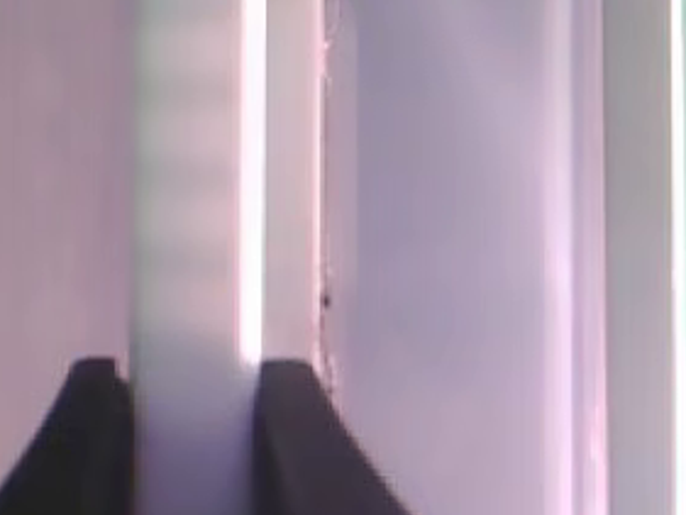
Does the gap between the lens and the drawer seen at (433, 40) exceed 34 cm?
no
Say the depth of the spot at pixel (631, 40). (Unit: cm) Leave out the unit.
25
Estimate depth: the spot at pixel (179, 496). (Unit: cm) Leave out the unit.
10
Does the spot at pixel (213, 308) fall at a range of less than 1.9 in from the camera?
no
